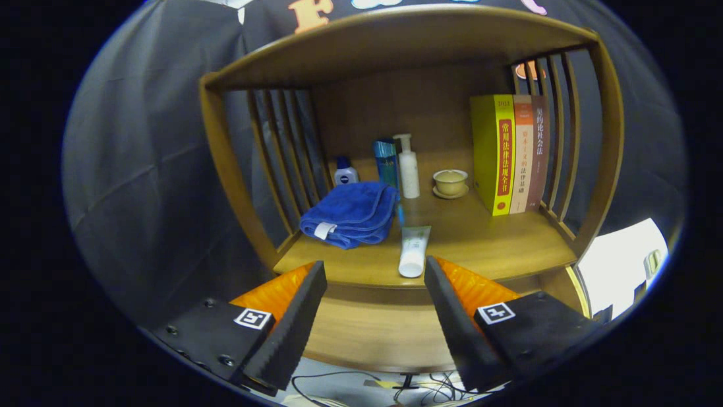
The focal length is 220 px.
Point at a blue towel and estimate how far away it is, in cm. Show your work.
Location: (355, 208)
Opposite edges: (300, 222), (393, 210)
Apparent span = sqrt((393 - 300)**2 + (222 - 210)**2) = 94 px
True span ~ 20.1 cm
Depth = focal length * true span / apparent span = 220 * 20.1 / 94 = 47.0 cm
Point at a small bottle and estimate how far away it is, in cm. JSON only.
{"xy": [346, 177], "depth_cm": 62.2}
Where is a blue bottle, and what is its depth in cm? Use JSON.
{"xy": [384, 145], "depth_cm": 52.4}
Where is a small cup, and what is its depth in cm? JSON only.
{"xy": [449, 178], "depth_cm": 52.6}
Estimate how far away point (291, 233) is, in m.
0.453
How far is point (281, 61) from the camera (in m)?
0.270
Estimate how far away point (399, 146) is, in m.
0.566
